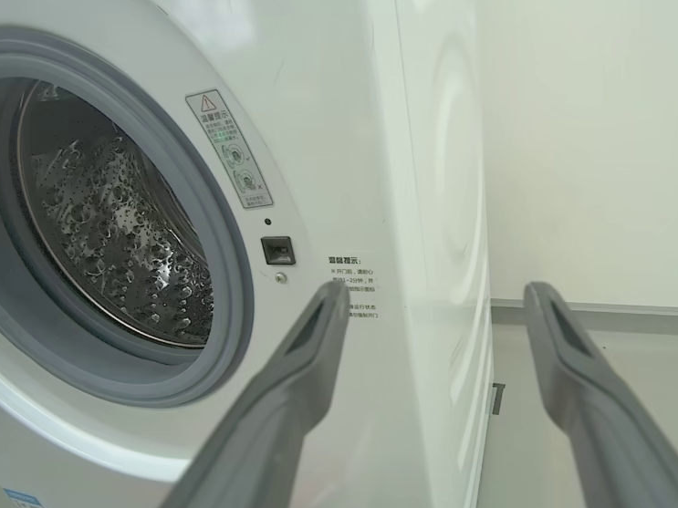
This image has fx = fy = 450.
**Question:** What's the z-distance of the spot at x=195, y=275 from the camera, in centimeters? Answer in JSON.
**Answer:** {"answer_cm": 81.5}

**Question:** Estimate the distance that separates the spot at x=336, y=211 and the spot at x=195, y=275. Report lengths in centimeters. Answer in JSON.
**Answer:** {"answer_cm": 58.4}

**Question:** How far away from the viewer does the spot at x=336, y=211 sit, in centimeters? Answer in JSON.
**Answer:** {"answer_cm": 28.6}

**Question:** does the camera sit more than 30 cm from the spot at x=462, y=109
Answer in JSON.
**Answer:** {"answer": true}

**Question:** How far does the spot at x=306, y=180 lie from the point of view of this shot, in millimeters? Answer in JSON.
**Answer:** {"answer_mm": 286}

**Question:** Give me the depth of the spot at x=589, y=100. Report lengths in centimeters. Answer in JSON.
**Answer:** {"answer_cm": 74.8}

